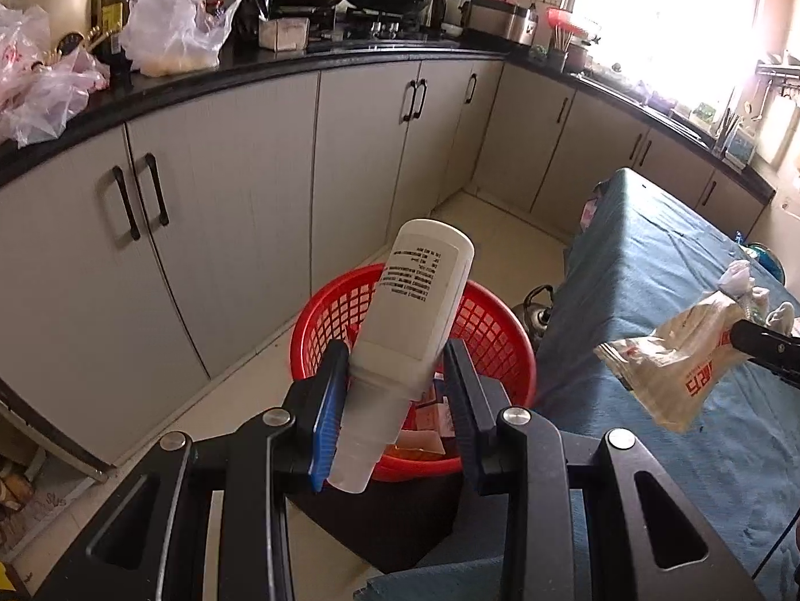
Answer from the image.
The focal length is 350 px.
<question>If the wrapper is dragged toward the white plastic bottle at (417, 312), which side of the wrapper leads, right or left? Return JSON.</question>
<answer>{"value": "left"}</answer>
<question>To find the wrapper in the image after spotting the white plastic bottle at (417, 312), should I look right or left? Return JSON.</question>
<answer>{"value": "right"}</answer>
<question>If a ripple spread out evenly in all directions from the camera, which object would it pass second, the white plastic bottle at (417, 312) or the kettle? Return JSON.</question>
<answer>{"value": "the kettle"}</answer>
<question>Which side edge, left or right, would the kettle leave the frame through if it took the shortest horizontal path out? Return JSON.</question>
<answer>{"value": "right"}</answer>
<question>If you were moving the kettle instead, would you move it right or left, as the camera sees it, to put it dead centre? Return JSON.</question>
<answer>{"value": "left"}</answer>
